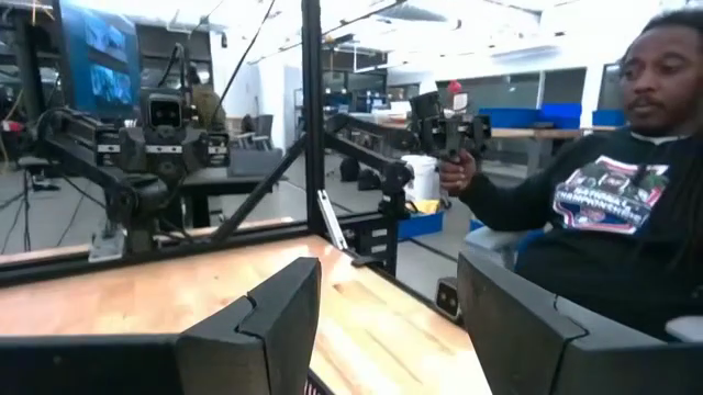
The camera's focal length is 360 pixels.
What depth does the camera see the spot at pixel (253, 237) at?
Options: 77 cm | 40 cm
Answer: 77 cm
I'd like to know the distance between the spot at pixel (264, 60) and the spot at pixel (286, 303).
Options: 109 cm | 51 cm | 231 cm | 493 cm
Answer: 493 cm
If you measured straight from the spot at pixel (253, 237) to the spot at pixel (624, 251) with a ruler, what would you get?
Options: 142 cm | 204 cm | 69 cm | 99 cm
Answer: 69 cm
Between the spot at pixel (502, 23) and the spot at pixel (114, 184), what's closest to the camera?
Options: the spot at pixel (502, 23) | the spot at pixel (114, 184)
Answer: the spot at pixel (114, 184)
